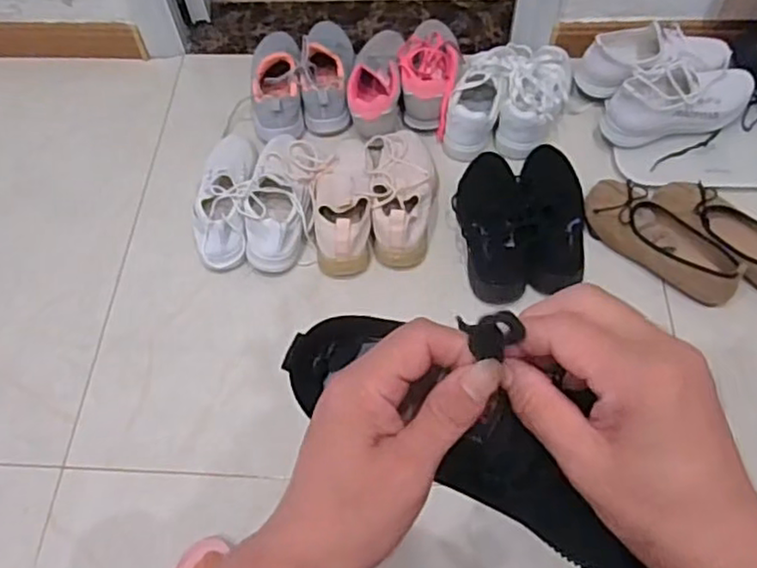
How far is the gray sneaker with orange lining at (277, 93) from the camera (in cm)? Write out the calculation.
Edges: (273, 32), (280, 136)
Physical span parallel to the image plane ≈ 17.9 cm
Span in the image = sqrt((280 - 273)^2 + (136 - 32)^2) = 104 px
Focal length ≈ 660 px
Distance = focal length * physical span / span in the image = 660 * 17.9 / 104 = 113.6 cm
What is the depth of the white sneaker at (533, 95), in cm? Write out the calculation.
Edges: (549, 45), (519, 159)
Physical span parallel to the image plane ≈ 19.6 cm
Span in the image = sqrt((549 - 519)^2 + (159 - 45)^2) = 118 px
Distance = focal length * physical span / span in the image = 660 * 19.6 / 118 = 109.6 cm
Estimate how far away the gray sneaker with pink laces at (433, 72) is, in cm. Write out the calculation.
Edges: (439, 21), (411, 128)
Physical span parallel to the image plane ≈ 19.2 cm
Span in the image = sqrt((439 - 411)^2 + (128 - 21)^2) = 111 px
Distance = focal length * physical span / span in the image = 660 * 19.2 / 111 = 114.2 cm
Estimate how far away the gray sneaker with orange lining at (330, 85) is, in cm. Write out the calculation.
Edges: (327, 20), (327, 136)
Physical span parallel to the image plane ≈ 20.1 cm
Span in the image = 136 - 20 = 116 px
Distance = focal length * physical span / span in the image = 660 * 20.1 / 116 = 114.4 cm
